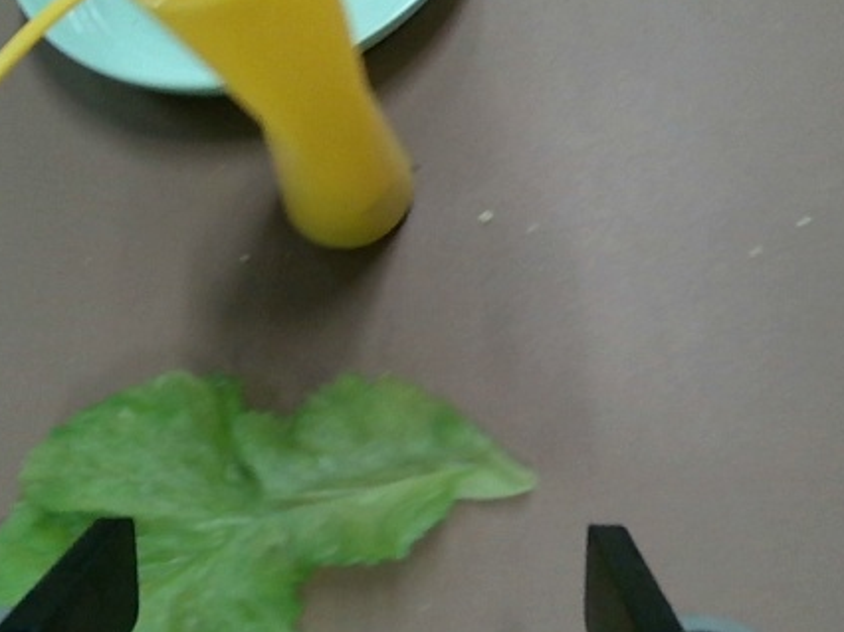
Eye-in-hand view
Work out how far the gripper fingertips are from the lettuce seen at column 226, row 514. Answer: It measures 84 mm.
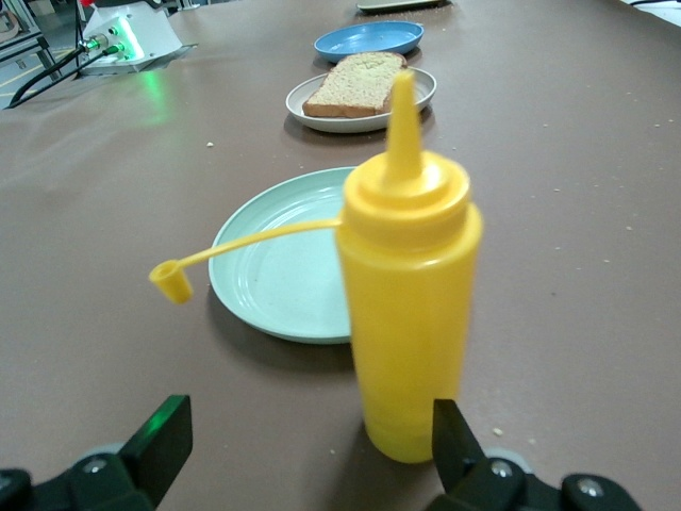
Work out how far the gripper fingertips are from the mint-green plate seen at column 271, row 281. Answer: It measures 158 mm.
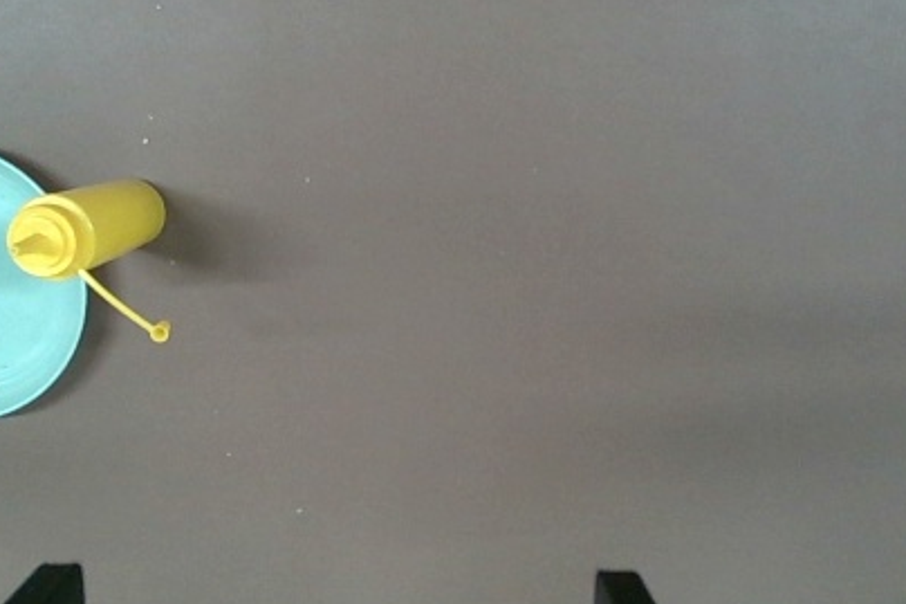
Work out how far the gripper fingertips are from the yellow mustard bottle seen at column 86, row 232. Answer: It measures 346 mm.
